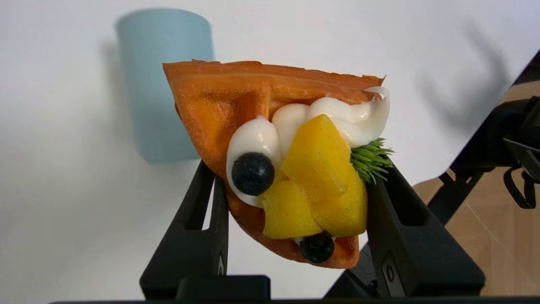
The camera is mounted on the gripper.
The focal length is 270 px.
How long would a straight line from the wedge-shaped triangle bread at 236,101 to the point at 18,62 be? (in cm) Answer in JSON.
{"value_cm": 23.7}
what depth is the point at 301,202 at
(in cm) Answer in JSON.
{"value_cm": 9.0}
what is distance between the point at 301,202 and the point at 260,171
(in cm) Answer in JSON.
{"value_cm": 1.7}
How far is the point at 479,225 away from the point at 384,29? (in cm) Answer in JSON.
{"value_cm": 137.7}
Please tell me the depth of the point at 479,225 as seen from the camera. (in cm) Answer in JSON.
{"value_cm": 128.3}
Tell me the distance from the viewpoint to the point at 260,171. (in cm) Answer in JSON.
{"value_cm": 8.6}
